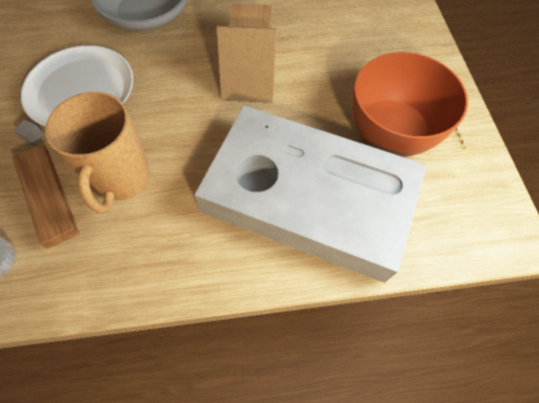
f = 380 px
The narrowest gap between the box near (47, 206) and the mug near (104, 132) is 3.4 cm.
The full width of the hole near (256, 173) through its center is 4.7 cm.
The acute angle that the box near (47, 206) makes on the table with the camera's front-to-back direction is 32 degrees.
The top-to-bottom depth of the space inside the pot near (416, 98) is 6.3 cm.
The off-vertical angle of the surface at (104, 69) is 90 degrees.
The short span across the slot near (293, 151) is 1.2 cm.
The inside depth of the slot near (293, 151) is 0.3 cm.
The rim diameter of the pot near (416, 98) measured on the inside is 12.3 cm.
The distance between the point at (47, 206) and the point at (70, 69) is 22.0 cm.
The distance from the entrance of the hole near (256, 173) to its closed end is 3.5 cm.
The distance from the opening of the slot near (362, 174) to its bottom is 0.6 cm.
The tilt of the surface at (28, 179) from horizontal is 0 degrees.
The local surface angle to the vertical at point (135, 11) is 90 degrees.
